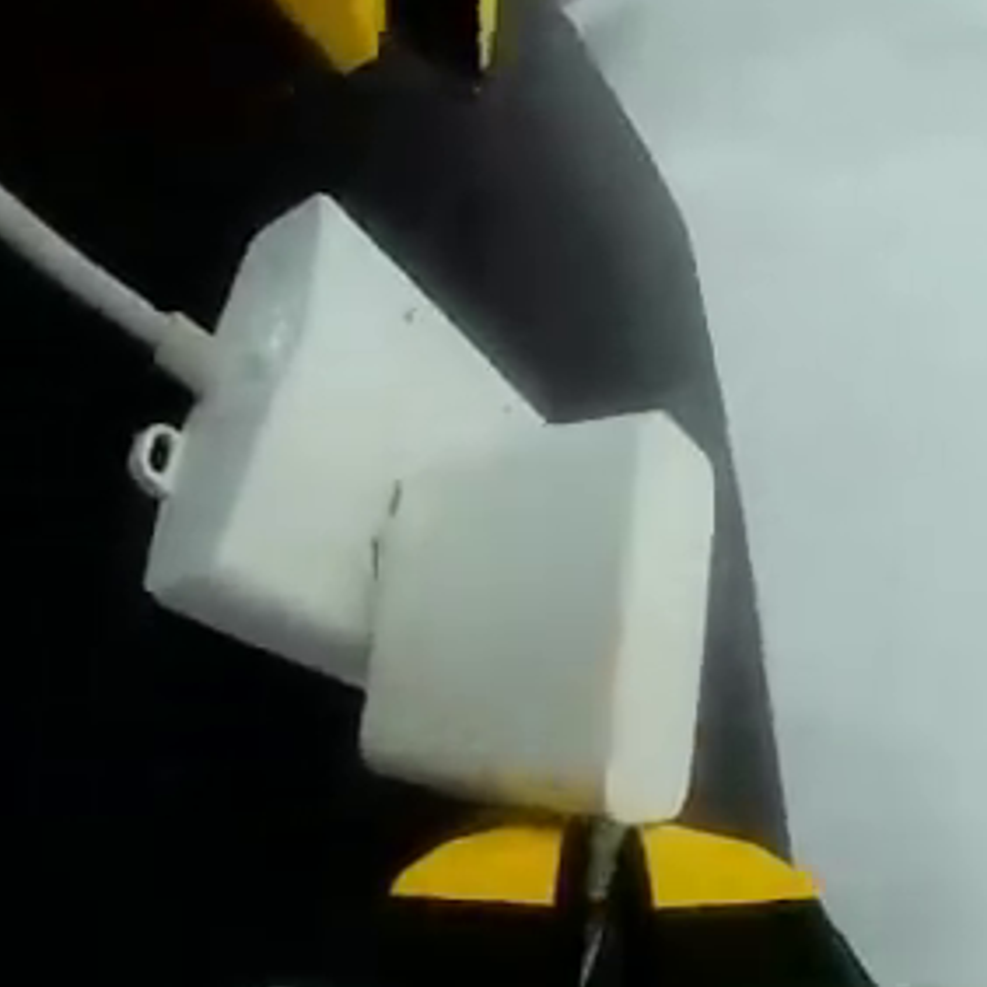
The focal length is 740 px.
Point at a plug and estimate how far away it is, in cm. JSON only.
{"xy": [533, 621], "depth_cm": 11.3}
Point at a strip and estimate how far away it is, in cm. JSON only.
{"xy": [288, 463], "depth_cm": 12.6}
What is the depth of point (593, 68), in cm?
58.9
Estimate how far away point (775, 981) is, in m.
0.065
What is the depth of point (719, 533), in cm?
55.0
